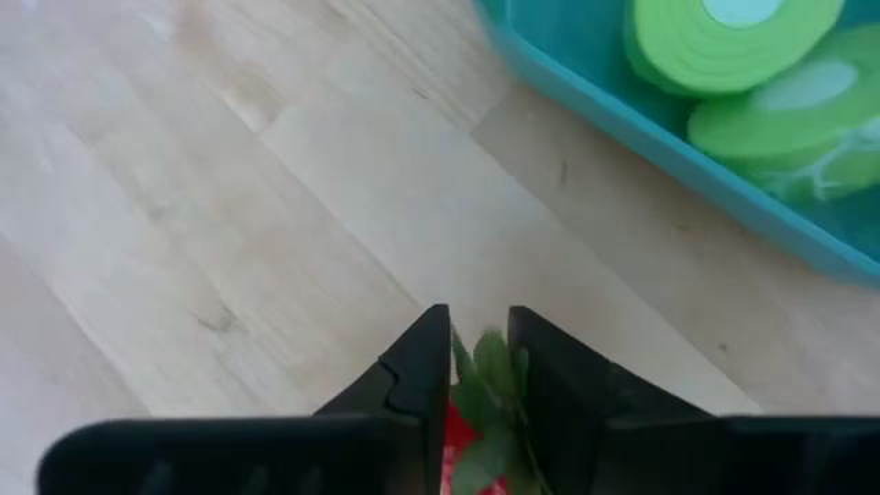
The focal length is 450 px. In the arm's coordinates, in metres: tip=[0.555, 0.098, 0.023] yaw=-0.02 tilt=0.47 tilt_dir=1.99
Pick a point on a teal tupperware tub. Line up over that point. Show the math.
Teal tupperware tub: pixel (557, 39)
Where the gripper would land: (493, 323)
Gap right in the picture ≈ 0.019 m
Gap up in the picture ≈ 0.080 m
Picture right, in the arm's axes = (cos(yaw), sin(yaw)) = (cos(-0.02), sin(-0.02)) = (1.000, -0.020)
Picture up, in the arm's axes = (-sin(yaw), cos(yaw)) = (0.020, 1.000)
Move = gap right × picture right + gap up × picture up = 0.019 × (1.000, -0.020) + 0.080 × (0.020, 1.000) = (0.021, 0.080) m
Target = tip + move = (0.555, 0.098) + (0.021, 0.080) = (0.576, 0.178) m
Length of the move = √(0.021² + 0.080²) = 0.083 m
Lined up before the move (within 0.02 m)? 0.083 ≥ 0.02, so no
